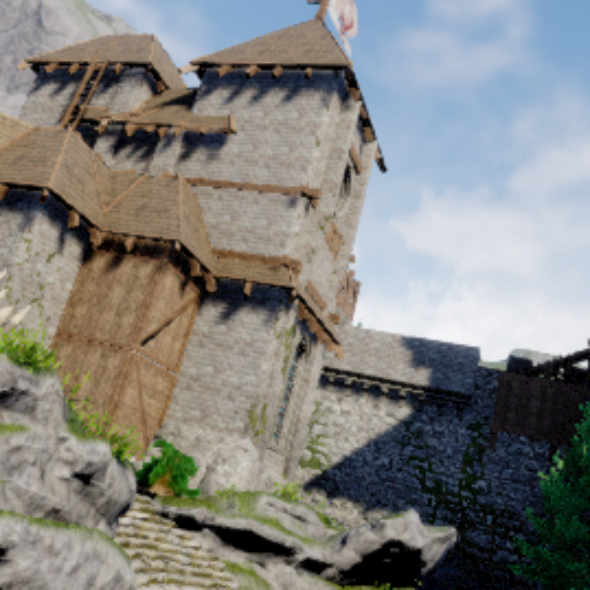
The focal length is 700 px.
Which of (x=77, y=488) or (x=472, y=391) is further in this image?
(x=472, y=391)

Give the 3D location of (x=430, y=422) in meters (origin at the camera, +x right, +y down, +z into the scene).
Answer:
(6.93, 6.38, 37.70)

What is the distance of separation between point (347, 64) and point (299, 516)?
16040 mm

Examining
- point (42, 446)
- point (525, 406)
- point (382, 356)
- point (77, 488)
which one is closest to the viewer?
point (42, 446)

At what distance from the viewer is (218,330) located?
24299mm

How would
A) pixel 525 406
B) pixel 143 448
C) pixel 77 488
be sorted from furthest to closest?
pixel 525 406 > pixel 143 448 > pixel 77 488

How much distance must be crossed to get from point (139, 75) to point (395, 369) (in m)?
20.3

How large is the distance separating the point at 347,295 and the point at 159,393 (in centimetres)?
4767

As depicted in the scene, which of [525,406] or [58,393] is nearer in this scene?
[58,393]

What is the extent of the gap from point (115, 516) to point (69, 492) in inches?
111

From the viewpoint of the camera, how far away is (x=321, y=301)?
27679 millimetres

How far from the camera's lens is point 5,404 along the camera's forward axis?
969cm

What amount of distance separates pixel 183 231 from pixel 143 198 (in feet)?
9.01

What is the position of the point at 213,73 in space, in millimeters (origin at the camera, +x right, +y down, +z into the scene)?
(-3464, -9372, 28478)

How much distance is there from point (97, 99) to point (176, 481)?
1756cm

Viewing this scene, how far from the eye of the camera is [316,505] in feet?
124

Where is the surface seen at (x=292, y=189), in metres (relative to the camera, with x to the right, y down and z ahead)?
(-0.15, -3.95, 25.39)

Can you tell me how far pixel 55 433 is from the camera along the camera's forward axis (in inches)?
429

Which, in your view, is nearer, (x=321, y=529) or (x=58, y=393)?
(x=58, y=393)

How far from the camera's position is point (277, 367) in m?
23.9

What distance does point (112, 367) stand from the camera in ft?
69.9

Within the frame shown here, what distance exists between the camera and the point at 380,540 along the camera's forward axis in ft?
80.2

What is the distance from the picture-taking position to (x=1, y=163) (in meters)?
21.9
